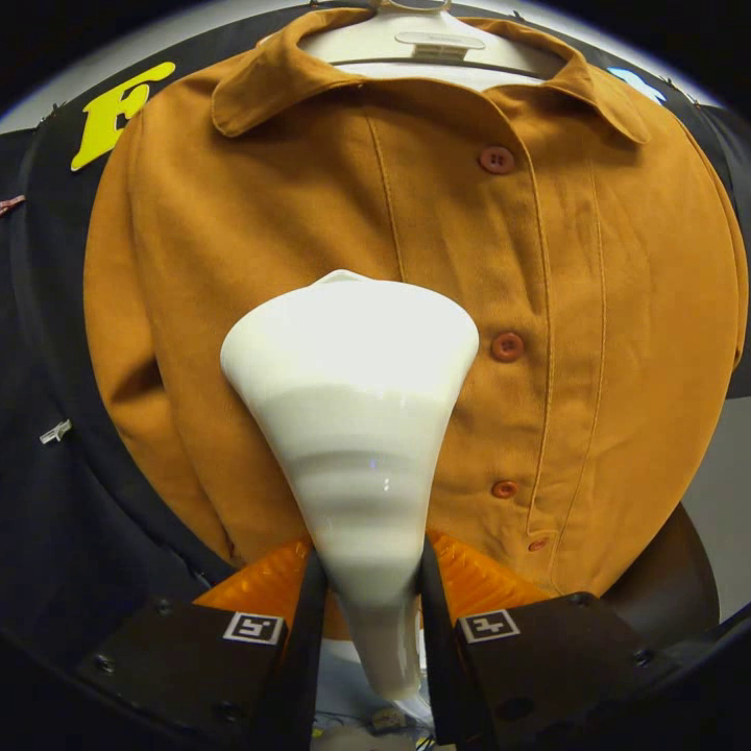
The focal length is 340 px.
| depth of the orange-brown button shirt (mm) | 118 |
